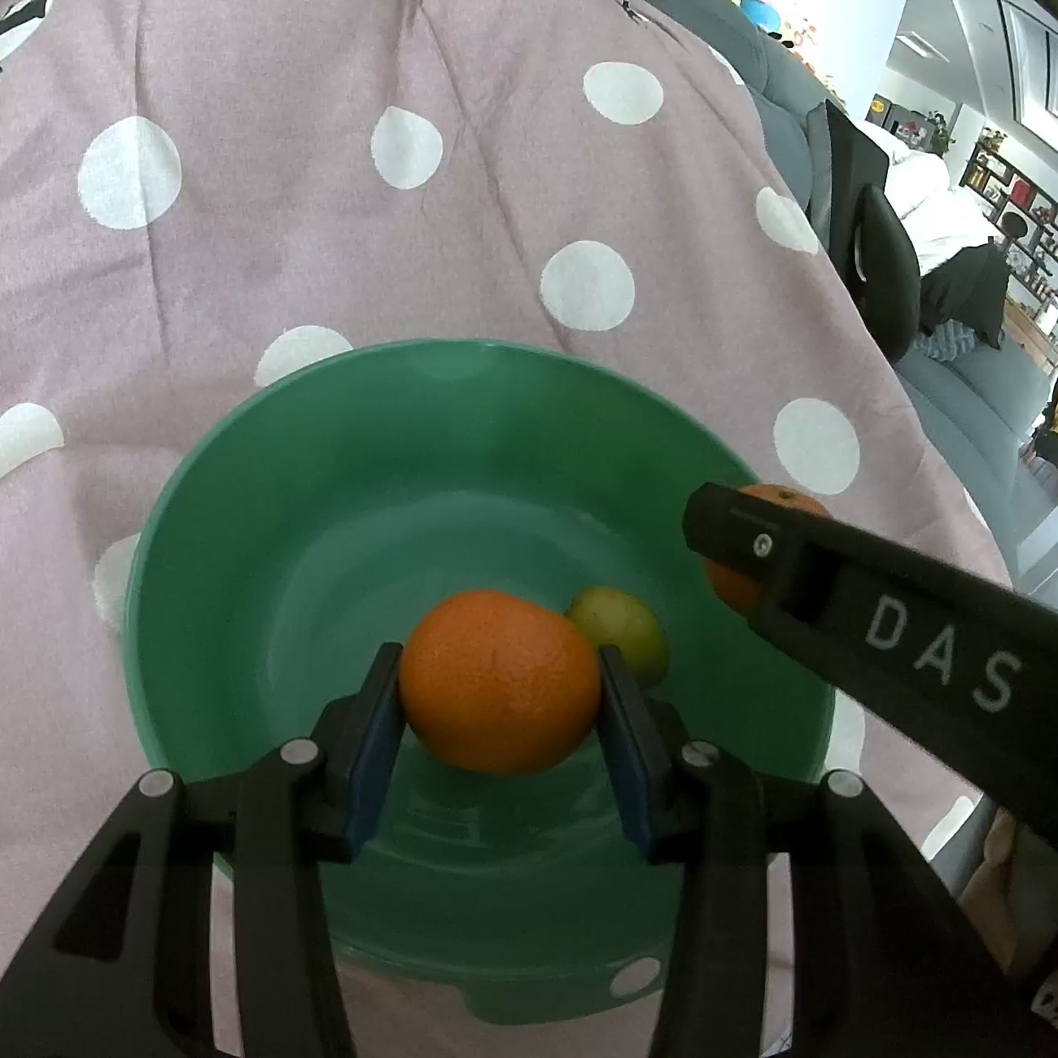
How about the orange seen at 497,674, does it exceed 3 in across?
No.
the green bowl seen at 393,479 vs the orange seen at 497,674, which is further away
The green bowl.
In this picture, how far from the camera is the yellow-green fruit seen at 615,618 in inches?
Around 7.0 in.
